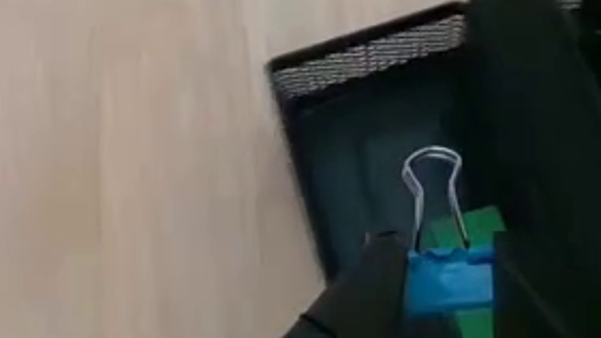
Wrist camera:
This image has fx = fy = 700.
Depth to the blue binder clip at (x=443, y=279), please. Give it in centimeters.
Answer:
10.3 centimeters
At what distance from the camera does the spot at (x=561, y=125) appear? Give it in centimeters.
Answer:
12.9 centimeters
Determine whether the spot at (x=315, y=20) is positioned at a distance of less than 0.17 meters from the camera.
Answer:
no
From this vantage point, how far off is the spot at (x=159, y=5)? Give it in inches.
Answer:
8.8 inches
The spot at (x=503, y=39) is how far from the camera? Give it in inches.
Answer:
5.9 inches
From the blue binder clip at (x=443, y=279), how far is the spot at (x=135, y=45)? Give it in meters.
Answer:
0.150 meters
